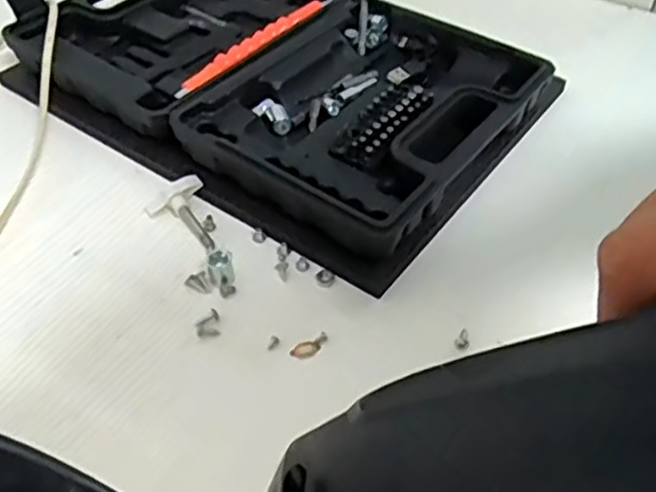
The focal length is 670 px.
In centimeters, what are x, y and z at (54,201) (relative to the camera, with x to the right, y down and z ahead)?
(-16.9, -2.7, 42.4)

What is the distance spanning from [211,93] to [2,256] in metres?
0.158

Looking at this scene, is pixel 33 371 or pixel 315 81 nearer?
pixel 33 371

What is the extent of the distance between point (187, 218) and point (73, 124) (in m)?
0.130

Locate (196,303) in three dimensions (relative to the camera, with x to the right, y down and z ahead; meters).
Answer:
(-0.070, 0.031, 0.365)

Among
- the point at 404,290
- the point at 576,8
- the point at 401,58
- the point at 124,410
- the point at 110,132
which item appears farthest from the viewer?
the point at 576,8

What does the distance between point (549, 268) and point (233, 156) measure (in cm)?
19.0

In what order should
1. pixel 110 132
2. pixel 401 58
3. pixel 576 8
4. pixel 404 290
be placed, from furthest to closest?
pixel 576 8 → pixel 401 58 → pixel 110 132 → pixel 404 290

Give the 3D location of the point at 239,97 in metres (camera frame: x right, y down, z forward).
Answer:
(-0.058, -0.097, 0.443)

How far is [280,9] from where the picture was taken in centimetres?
54.6

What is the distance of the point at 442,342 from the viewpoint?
1.123 feet

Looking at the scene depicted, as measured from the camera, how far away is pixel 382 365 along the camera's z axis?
0.336 meters

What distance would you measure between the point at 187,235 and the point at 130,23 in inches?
8.37

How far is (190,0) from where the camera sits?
0.550m

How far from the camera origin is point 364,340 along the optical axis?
0.348 meters

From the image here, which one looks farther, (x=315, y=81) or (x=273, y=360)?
(x=315, y=81)

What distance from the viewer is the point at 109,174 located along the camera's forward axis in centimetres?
44.2

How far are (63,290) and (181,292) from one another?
0.212 feet

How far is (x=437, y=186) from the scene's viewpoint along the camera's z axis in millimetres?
375

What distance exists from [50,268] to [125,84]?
14.1cm

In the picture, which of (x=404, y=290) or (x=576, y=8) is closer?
(x=404, y=290)

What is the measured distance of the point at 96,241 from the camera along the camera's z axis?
0.399 meters

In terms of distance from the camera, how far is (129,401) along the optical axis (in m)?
0.325
